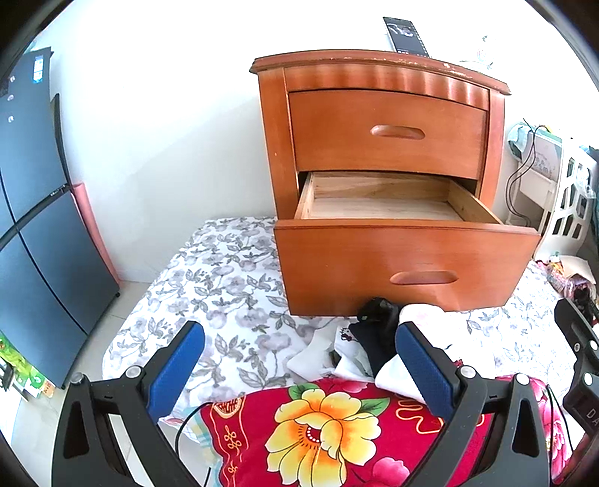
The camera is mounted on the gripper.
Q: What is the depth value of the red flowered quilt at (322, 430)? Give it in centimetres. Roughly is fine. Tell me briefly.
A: 15 centimeters.
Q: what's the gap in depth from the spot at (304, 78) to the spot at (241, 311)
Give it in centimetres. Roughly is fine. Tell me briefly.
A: The spot at (241, 311) is farther by 21 centimeters.
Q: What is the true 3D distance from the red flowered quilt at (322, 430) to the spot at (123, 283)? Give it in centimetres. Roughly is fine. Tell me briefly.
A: Straight line: 171 centimeters.
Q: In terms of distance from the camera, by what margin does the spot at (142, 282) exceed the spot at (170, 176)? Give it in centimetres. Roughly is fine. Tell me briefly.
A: 46 centimeters, approximately.
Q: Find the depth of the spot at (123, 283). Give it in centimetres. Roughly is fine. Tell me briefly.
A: Around 129 centimeters.
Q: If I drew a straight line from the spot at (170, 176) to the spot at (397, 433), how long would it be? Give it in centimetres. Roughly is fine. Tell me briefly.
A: Close to 106 centimeters.
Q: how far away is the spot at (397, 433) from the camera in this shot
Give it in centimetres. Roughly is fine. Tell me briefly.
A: 13 centimeters.
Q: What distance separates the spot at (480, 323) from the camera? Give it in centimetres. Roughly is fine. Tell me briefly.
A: Roughly 38 centimeters.
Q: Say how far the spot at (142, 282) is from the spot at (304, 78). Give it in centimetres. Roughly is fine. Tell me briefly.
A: Around 154 centimeters, point to point.
